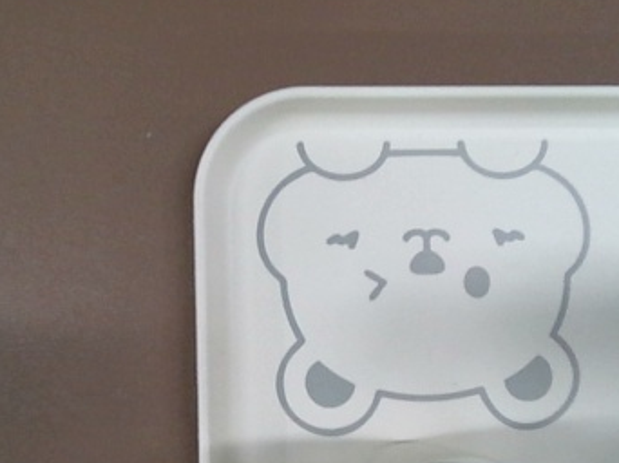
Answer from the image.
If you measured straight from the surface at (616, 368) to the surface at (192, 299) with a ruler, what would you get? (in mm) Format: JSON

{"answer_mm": 133}

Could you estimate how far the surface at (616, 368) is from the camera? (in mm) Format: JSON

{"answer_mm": 214}

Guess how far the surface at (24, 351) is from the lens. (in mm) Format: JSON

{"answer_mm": 212}

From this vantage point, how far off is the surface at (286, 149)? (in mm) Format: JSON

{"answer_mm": 218}

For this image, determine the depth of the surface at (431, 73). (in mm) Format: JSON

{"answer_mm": 227}

